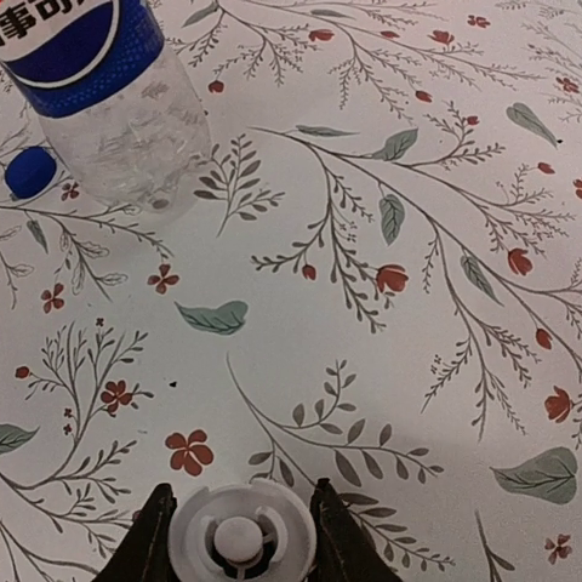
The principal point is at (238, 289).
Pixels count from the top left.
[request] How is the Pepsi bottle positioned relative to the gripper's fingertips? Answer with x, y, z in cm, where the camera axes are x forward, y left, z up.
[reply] [2.5, 4.2, 11.5]
